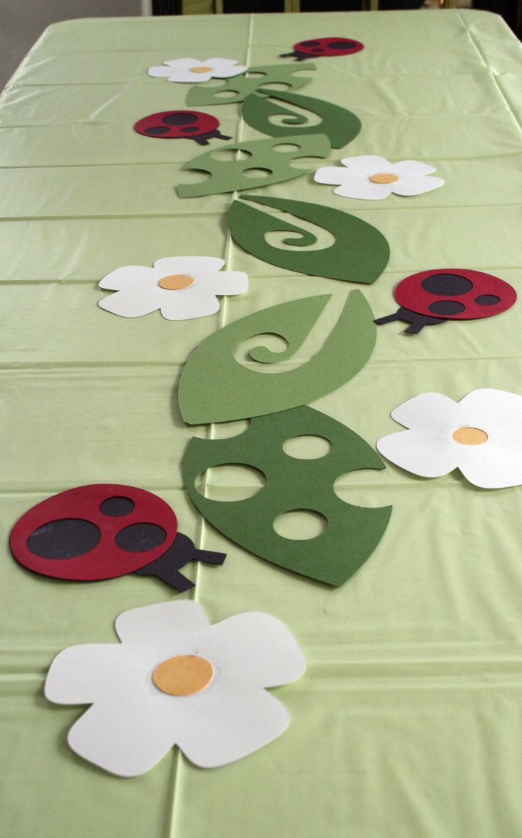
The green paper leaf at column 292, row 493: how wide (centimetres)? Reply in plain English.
15.2 cm or so.
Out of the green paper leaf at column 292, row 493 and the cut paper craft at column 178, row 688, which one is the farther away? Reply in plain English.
The green paper leaf is further away.
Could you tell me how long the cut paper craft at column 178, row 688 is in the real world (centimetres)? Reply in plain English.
15.8 cm or so.
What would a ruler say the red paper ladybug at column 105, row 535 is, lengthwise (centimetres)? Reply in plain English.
14.9 cm, roughly.
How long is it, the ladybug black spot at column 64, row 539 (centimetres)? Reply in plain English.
I'd guess 5.1 cm.
